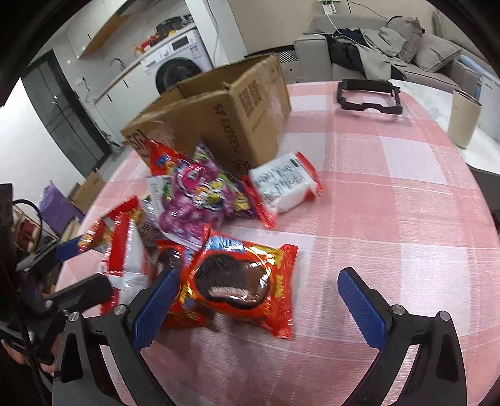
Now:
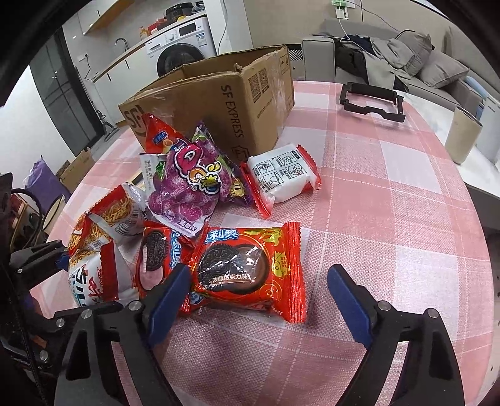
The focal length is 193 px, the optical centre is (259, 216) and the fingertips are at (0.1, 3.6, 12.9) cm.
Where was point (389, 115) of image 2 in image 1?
[387, 109]
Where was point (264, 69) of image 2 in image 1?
[253, 82]
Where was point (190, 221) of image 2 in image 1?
[199, 237]
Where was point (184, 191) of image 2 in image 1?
[191, 210]
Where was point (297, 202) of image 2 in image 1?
[300, 210]
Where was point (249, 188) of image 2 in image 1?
[252, 201]
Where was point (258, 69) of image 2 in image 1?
[248, 83]
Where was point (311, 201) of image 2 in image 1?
[314, 208]
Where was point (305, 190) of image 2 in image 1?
[307, 198]
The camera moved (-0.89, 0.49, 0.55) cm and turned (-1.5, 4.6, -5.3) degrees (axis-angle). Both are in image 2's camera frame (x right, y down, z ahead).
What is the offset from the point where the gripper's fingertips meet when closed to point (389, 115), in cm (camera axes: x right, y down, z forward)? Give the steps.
In image 1: (387, 109)
Lens distortion: large, but it mostly cancels out here
Corrected for the turn = (387, 109) rotated by (1.5, -4.6, 5.3) degrees = (376, 119)
Parallax in x = 376 - 389 = -13 px
Pixels from centre = 376 - 259 = 117 px
Depth = (focal length * move right - pixels from centre * move ahead) / parallax = (193 * (-0.89) - 117 * 0.55) / (-13) = (-171.77 - 64.35) / (-13) = -236.12 / (-13) = 18.2 cm
Right of the camera: about 17.1 cm
Down from the camera: about -13.2 cm
From the fingertips = (right, down, depth) - fingertips = (17.1, -13.2, 18.2) - (0.1, 3.6, 12.9) = (17.0, -16.8, 5.3) cm
Would closing now pinch that exact spot? no
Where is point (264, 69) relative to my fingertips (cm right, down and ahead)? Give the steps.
In image 1: (253, 82)
Lens distortion: too large to triangulate
Depth by eye: about 13.1 cm
Right of the camera: about 0.4 cm
Down from the camera: about -12.8 cm
From the fingertips = (right, down, depth) - fingertips = (0.4, -12.8, 13.1) - (0.1, 3.6, 12.9) = (0.3, -16.4, 0.2) cm
Would closing now pinch that exact spot? no
